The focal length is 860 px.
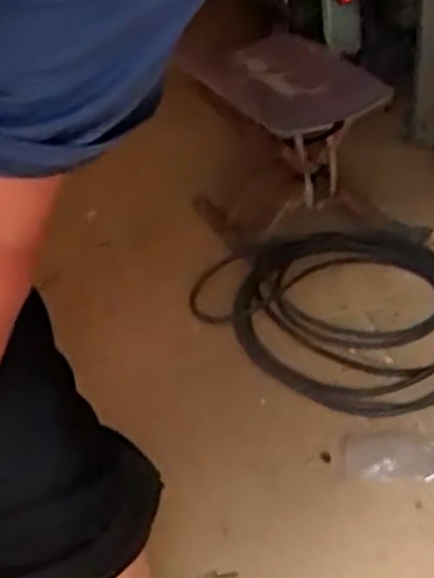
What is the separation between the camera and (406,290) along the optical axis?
4.538ft

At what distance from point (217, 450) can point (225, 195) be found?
0.572 meters

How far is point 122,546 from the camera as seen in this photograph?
0.543 m

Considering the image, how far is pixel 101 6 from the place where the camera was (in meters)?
0.279

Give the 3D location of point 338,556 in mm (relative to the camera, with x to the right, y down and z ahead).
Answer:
(142, 312, 1002)

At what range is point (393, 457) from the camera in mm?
1093

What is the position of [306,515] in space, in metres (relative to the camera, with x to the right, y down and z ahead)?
(0.110, 0.276, 1.050)

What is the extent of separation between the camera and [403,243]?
1.512 meters

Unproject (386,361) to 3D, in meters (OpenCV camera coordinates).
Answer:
(0.246, 0.105, 1.238)

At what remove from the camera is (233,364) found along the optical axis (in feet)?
4.253

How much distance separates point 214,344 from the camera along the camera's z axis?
1.347 m

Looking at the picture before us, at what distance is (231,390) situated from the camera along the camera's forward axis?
4.079ft

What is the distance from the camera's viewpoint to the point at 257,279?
1432mm
